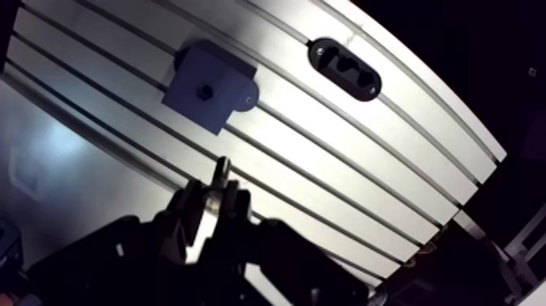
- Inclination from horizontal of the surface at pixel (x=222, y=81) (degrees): 0
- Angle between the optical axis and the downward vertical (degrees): 24
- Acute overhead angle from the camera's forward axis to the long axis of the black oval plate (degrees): 57
